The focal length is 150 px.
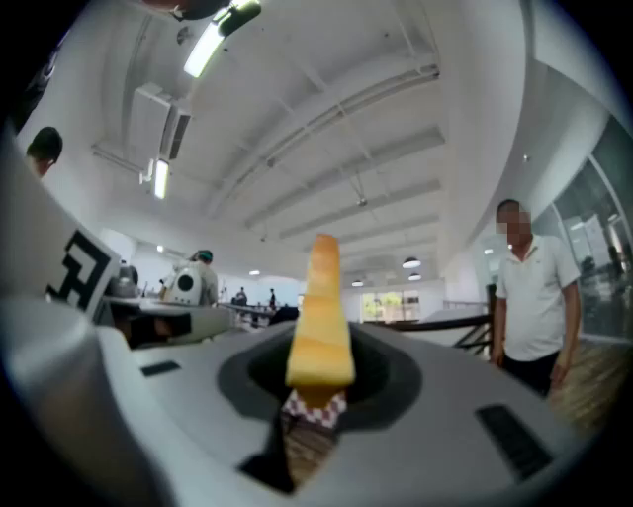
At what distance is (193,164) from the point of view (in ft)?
6.906

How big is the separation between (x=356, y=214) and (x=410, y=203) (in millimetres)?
1519

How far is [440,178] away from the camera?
2655mm

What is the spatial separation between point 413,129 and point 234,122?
2.725 m

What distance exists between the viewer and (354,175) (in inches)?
105.68

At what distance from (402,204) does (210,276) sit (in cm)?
431.0

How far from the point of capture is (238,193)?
2.813 metres

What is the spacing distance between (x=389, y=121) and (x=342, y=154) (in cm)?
96.8

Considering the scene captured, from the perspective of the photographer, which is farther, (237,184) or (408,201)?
(408,201)

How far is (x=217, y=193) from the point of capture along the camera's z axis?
2955 millimetres

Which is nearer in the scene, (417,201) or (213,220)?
(417,201)

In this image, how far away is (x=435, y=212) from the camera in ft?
12.114

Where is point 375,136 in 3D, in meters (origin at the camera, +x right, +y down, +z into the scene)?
(0.891, -1.821, 1.966)

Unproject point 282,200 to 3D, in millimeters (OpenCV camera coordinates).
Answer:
(-970, -1254, 3645)

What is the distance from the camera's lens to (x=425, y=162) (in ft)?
7.629

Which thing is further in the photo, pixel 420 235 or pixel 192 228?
pixel 420 235

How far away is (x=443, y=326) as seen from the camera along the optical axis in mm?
892
